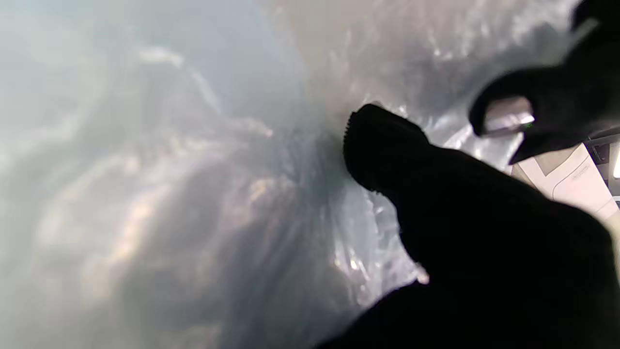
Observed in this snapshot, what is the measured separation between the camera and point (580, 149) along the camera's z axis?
2.638 ft

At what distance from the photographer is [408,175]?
0.235ft

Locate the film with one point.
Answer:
(169,184)

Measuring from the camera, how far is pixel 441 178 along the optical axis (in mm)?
65

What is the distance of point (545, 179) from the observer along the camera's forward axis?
0.741 meters

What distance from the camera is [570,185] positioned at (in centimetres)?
76.9

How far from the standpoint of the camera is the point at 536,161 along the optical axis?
2.437 feet

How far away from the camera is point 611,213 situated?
811mm
